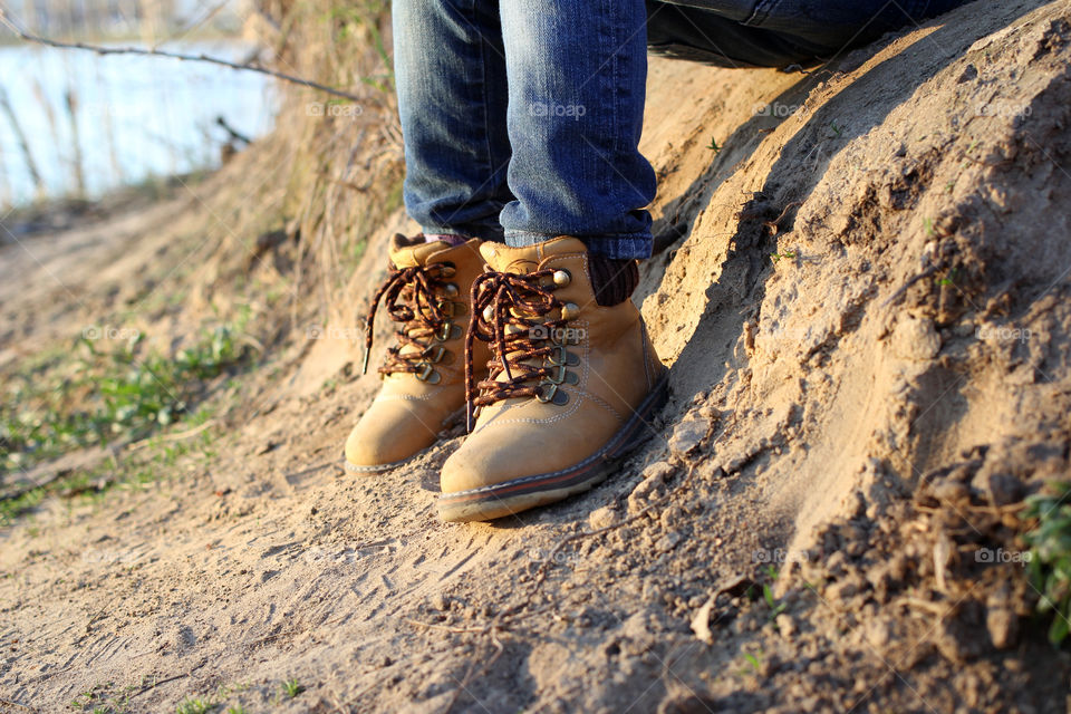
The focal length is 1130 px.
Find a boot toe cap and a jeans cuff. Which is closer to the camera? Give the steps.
Boot toe cap: at (387, 436), depth ≈ 99.1 cm
Jeans cuff: at (594, 243), depth ≈ 88.1 cm
Comparison: 88.1 < 99.1
Closer to the camera: jeans cuff
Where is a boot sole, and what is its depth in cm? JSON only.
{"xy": [557, 479], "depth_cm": 83.8}
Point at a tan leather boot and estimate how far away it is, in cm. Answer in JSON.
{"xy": [548, 385], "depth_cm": 87.7}
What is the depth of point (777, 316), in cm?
84.9
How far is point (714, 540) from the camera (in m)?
0.76
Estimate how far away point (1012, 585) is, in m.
0.66
